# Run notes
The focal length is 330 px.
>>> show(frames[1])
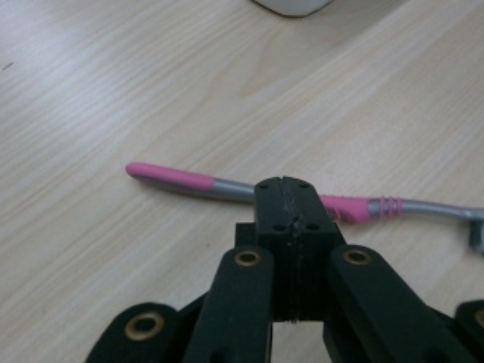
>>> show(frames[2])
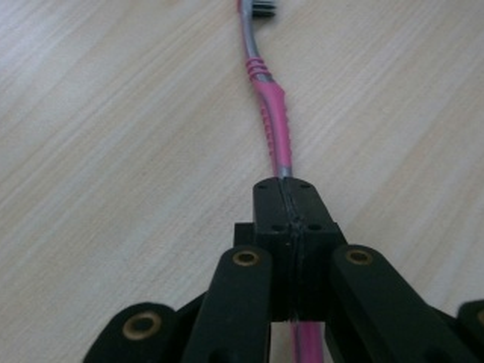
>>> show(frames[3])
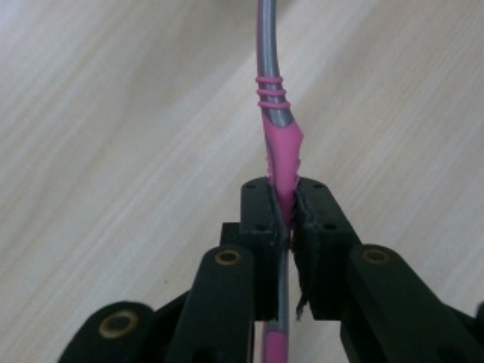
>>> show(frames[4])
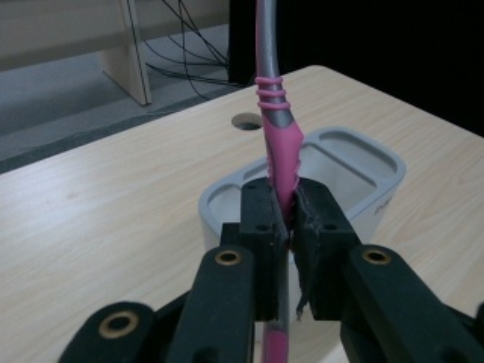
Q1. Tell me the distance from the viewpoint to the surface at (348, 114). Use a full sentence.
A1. The distance between the lens and the surface at (348, 114) is 20.4 inches.

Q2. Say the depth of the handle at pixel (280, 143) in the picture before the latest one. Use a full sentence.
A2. The distance between the lens and the handle at pixel (280, 143) in the picture before the latest one is 3.3 inches.

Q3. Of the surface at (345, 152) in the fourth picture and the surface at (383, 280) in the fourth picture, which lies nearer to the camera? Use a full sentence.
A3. Depth-wise, of the surface at (345, 152) in the fourth picture and the surface at (383, 280) in the fourth picture, the nearer is the surface at (383, 280) in the fourth picture.

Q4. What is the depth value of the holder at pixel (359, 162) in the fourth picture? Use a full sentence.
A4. From the lens, the holder at pixel (359, 162) in the fourth picture is about 10.3 inches away.

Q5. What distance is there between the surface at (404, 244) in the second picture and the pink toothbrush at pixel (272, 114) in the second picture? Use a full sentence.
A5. A string stretched from the surface at (404, 244) in the second picture to the pink toothbrush at pixel (272, 114) in the second picture would measure 2.8 inches.

